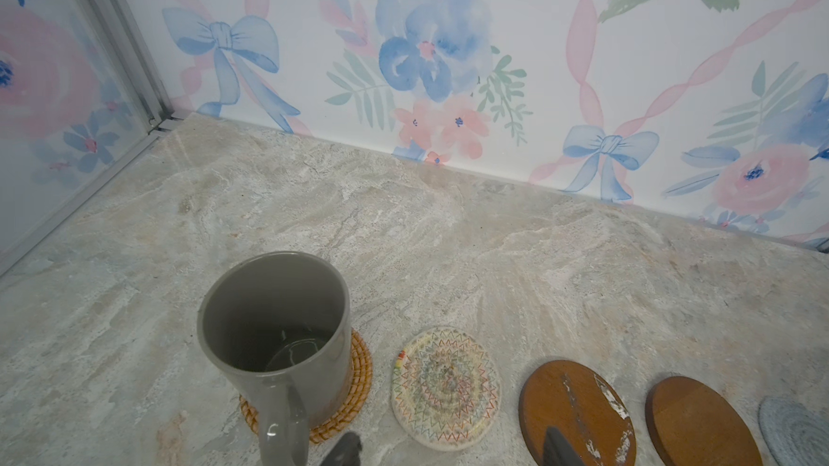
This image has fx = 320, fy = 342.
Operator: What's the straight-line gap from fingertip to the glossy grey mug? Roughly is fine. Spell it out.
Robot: Eight inches.
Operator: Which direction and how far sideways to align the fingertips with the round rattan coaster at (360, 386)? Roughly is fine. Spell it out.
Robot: Left: three inches.
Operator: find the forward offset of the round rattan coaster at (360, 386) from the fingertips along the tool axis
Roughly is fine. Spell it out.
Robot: Six inches.
